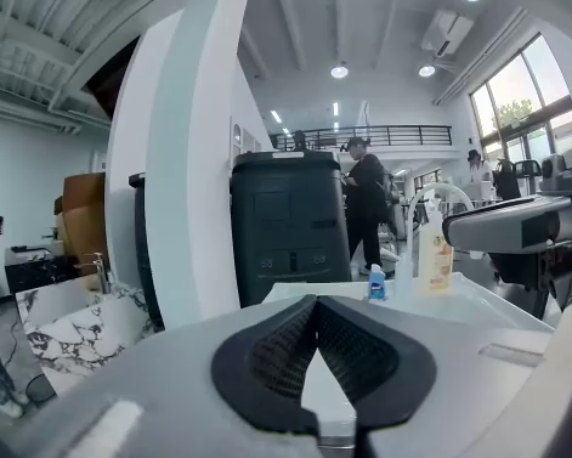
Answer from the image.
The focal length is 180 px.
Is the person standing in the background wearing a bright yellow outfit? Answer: No
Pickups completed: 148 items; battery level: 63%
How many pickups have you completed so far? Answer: I have completed pickups of 148 items so far.
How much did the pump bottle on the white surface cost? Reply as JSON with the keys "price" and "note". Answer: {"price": null, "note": "I can't tell the price from the photo"}
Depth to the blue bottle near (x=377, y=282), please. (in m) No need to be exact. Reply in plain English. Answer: Its depth is about 0.5 m.
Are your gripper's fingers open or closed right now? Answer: Closed, tips together
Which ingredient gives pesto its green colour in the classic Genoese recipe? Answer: Fresh basil
